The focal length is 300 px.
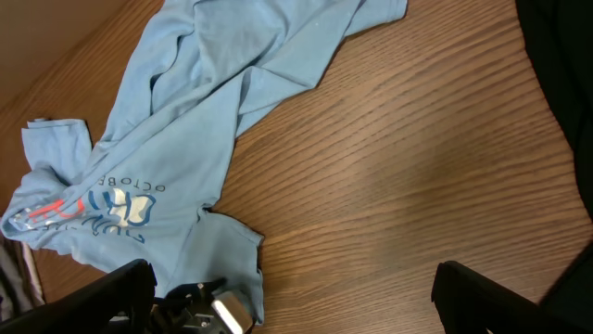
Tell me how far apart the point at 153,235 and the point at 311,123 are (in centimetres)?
29.3

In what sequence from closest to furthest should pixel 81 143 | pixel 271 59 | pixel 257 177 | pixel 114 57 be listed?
pixel 271 59
pixel 257 177
pixel 114 57
pixel 81 143

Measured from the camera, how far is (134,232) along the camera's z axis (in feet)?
1.503

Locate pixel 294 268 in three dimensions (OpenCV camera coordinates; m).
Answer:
(0.000, 0.128, 0.374)

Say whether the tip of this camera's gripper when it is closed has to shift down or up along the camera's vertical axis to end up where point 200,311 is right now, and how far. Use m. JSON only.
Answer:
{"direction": "down", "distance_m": 0.105}

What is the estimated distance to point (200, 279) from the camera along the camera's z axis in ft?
1.378

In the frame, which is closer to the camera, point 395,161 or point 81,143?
point 395,161

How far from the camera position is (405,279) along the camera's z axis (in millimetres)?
330

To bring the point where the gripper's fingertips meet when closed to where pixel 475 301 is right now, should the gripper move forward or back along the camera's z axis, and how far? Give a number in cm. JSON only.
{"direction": "back", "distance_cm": 2.0}

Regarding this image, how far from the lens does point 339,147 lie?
339 millimetres

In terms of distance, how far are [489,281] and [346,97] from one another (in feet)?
0.900

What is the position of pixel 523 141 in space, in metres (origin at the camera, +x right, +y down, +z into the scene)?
(0.215, -0.023, 0.279)

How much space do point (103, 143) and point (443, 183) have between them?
1.522 ft

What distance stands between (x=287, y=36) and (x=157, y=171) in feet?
0.851

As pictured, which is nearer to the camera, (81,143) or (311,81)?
(311,81)

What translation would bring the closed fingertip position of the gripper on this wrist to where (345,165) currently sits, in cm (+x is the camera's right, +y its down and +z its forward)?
(5.8, -3.5, 24.4)

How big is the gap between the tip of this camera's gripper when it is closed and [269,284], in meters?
0.319

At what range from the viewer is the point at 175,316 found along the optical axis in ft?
1.012

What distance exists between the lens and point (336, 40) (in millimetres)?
321

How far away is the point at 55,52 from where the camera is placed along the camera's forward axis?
17.66 inches

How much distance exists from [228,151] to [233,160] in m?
0.013

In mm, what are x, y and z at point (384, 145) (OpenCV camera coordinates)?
(97, -22, 322)

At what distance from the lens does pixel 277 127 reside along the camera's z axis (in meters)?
0.361

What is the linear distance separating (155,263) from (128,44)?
321 mm

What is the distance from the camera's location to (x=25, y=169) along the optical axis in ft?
1.740

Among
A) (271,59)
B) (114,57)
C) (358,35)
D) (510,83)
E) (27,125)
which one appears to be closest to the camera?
(510,83)
